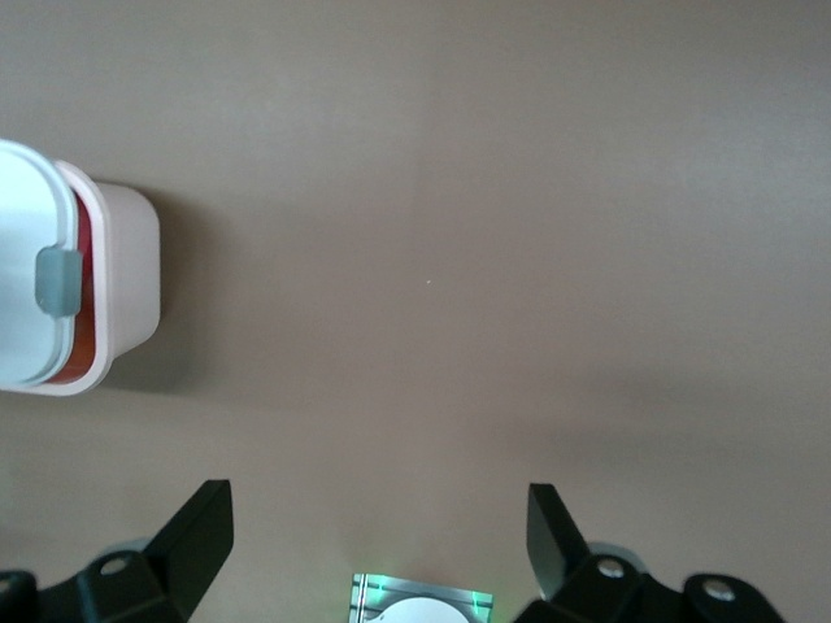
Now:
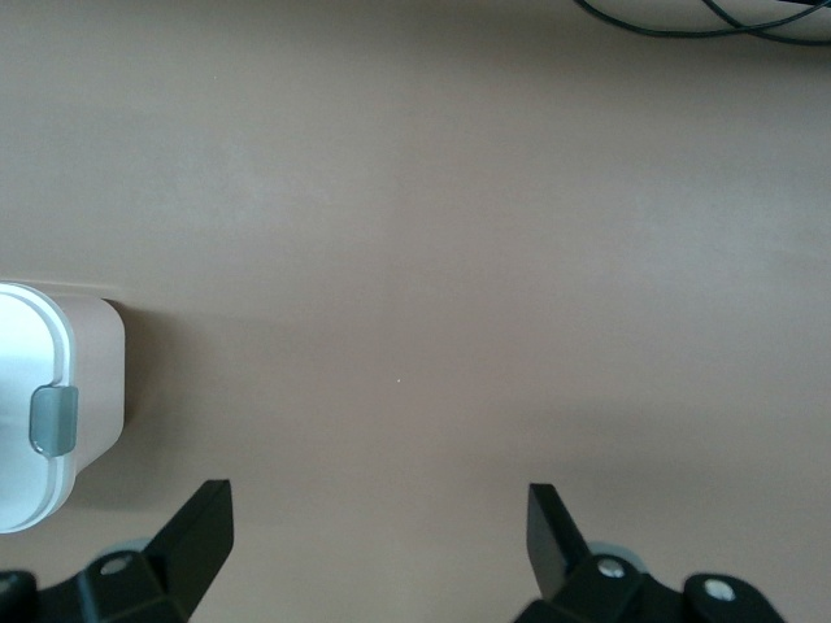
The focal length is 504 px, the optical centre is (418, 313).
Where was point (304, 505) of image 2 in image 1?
[333, 401]
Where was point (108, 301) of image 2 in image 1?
[143, 195]
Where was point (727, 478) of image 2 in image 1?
[768, 394]
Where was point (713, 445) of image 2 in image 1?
[756, 360]
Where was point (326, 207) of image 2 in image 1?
[357, 96]
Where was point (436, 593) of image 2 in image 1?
[460, 491]
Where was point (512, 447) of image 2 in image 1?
[542, 352]
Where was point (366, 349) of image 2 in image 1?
[396, 248]
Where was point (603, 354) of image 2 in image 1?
[644, 260]
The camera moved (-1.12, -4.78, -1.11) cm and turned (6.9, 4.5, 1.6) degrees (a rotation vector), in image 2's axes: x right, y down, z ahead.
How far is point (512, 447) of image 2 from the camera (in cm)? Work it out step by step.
Match in image 1: (542, 352)
Lens distortion: small
Without the rotation = (542, 352) rotated by (-6.9, -4.5, -1.6) degrees = (504, 410)
Parallax in y = 410 - 447 = -37 px
Pixels from centre = 410 - 313 = 97 px
Depth = (focal length * move down - pixels from centre * move ahead) / parallax = (504 * (-4.78) - 97 * (-1.11)) / (-37) = (-2409.12 - (-107.67)) / (-37) = -2301.45 / (-37) = 62.2 cm
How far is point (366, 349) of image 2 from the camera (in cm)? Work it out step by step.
Match in image 1: (396, 248)
Lens distortion: small
Without the rotation = (396, 248) rotated by (-6.9, -4.5, -1.6) degrees = (355, 310)
Parallax in y = 310 - 349 = -39 px
Pixels from centre = 310 - 313 = -3 px
Depth = (focal length * move down - pixels from centre * move ahead) / parallax = (504 * (-4.78) - (-3) * (-1.11)) / (-39) = (-2409.12 - 3.33) / (-39) = -2412.45 / (-39) = 61.9 cm
